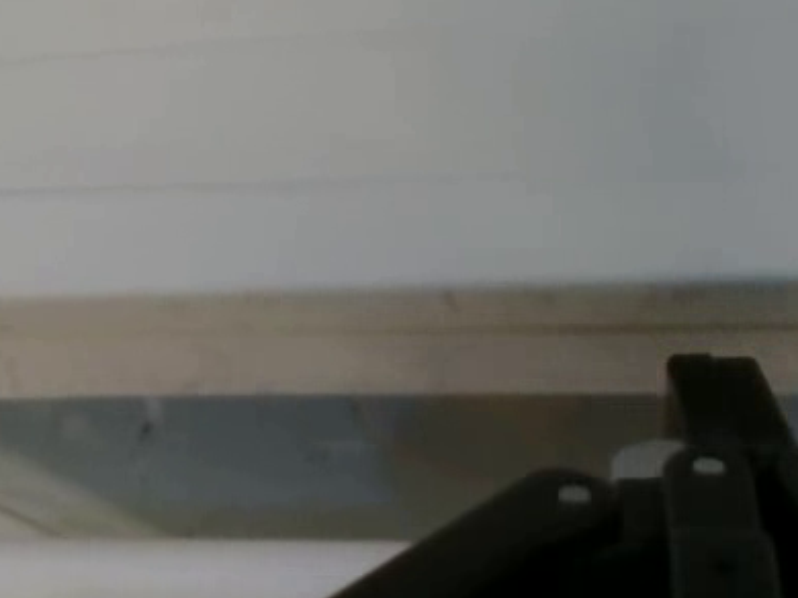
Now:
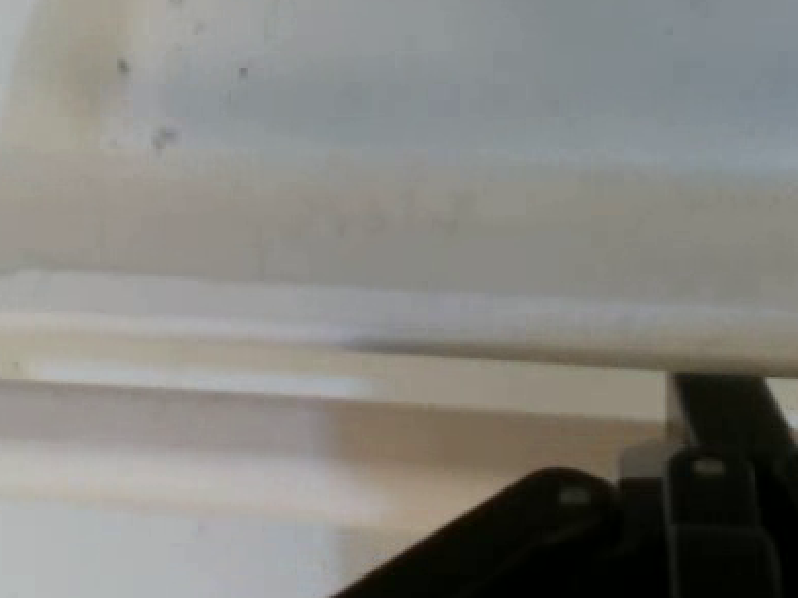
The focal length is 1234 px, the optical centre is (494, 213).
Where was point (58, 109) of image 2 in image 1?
out of view
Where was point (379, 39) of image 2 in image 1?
out of view
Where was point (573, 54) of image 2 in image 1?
out of view
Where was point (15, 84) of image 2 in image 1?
out of view
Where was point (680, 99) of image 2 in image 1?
out of view
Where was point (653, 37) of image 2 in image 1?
out of view
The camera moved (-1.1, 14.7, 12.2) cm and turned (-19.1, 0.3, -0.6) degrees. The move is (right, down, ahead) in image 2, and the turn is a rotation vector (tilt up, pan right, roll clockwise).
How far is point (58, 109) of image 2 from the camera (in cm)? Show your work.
Same point in image 1: out of view, so can't triangulate
Depth by eye ≈ 39.7 cm
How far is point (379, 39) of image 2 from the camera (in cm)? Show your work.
Same point in image 1: out of view, so can't triangulate
Depth by eye ≈ 38.1 cm
